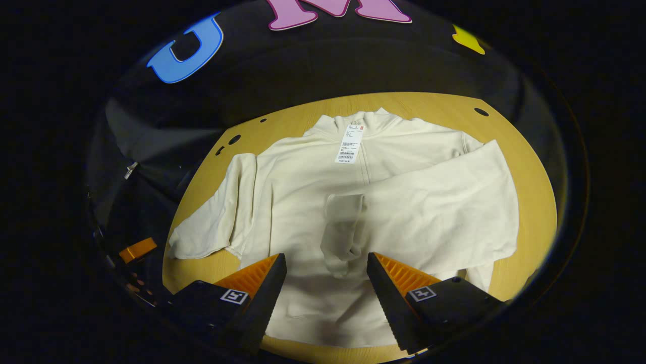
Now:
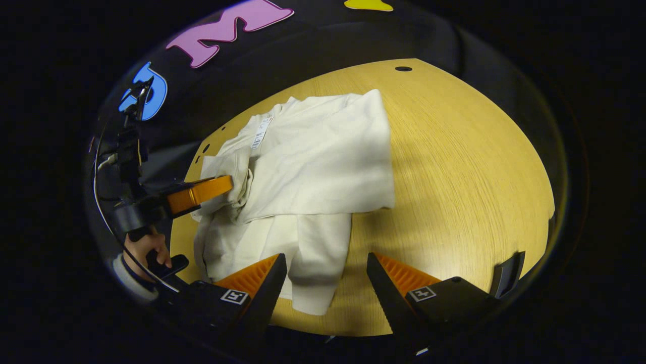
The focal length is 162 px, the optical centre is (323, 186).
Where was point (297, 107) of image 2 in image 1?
[401, 125]
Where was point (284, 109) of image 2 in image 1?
[381, 122]
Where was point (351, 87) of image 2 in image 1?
[448, 120]
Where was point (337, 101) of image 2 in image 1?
[453, 136]
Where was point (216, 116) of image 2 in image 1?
[259, 102]
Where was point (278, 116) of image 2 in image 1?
[374, 127]
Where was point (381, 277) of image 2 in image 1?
on the gripper
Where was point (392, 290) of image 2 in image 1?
on the gripper
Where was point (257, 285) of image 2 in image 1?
on the gripper
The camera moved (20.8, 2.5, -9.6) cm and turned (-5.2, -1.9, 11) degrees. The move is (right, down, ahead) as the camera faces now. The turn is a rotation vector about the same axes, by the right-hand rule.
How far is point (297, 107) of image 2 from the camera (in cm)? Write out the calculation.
Same point in image 1: (401, 125)
Lens distortion: too large to triangulate
Depth ≈ 36.0 cm
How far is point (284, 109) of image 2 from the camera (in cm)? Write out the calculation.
Same point in image 1: (381, 122)
Lens distortion: too large to triangulate
Depth ≈ 38.8 cm
